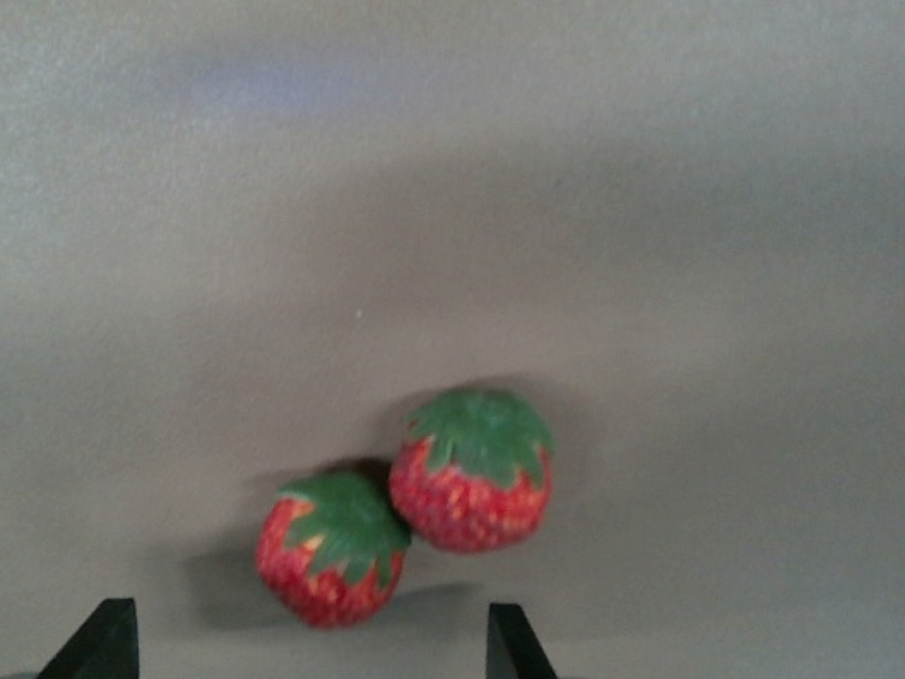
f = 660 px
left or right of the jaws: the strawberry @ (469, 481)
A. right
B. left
A.
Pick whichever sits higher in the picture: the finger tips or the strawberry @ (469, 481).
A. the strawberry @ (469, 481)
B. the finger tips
A.
